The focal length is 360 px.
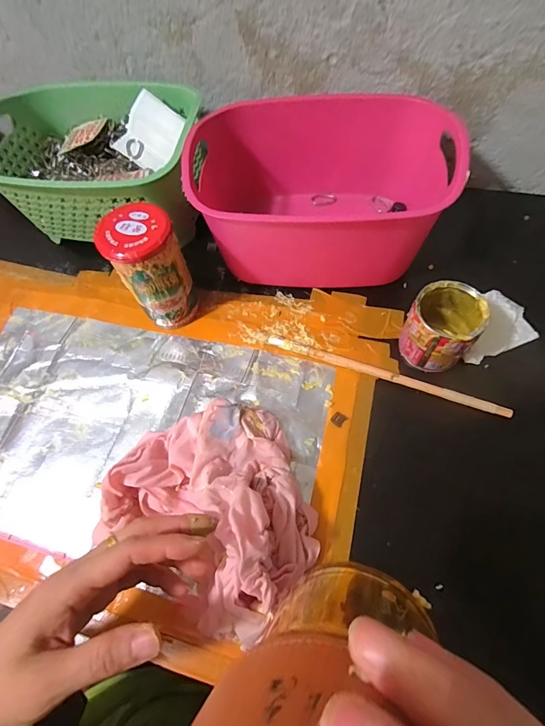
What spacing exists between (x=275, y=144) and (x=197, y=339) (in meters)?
0.251

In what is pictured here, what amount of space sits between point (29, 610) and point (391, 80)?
1.926 ft

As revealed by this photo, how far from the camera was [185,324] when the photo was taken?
415mm

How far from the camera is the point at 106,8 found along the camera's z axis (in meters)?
0.428

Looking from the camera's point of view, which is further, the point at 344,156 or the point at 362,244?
the point at 344,156

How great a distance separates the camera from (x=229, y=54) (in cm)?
44.3

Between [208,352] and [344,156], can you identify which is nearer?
[208,352]

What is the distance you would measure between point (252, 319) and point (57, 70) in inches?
17.94

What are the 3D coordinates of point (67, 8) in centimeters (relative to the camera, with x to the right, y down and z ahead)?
(-24.8, -43.0, 43.9)

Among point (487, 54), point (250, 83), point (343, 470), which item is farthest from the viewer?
point (250, 83)

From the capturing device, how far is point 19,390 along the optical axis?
39.5cm

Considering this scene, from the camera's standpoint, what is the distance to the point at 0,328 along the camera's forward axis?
44.1 cm

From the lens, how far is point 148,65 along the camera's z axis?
0.476 m

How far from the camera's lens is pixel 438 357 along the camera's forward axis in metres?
0.346

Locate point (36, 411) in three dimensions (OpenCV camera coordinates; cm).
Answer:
(-25.0, 5.2, 38.4)

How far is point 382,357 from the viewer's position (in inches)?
15.26

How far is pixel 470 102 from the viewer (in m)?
0.425

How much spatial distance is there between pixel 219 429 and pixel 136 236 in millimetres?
186

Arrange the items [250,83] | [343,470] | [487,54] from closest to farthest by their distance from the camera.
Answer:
1. [343,470]
2. [487,54]
3. [250,83]

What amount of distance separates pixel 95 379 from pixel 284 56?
436 mm

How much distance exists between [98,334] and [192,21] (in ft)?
1.245

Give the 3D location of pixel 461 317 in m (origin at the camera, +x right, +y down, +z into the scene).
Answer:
(0.192, -0.046, 0.368)

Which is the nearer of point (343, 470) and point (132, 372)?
point (343, 470)
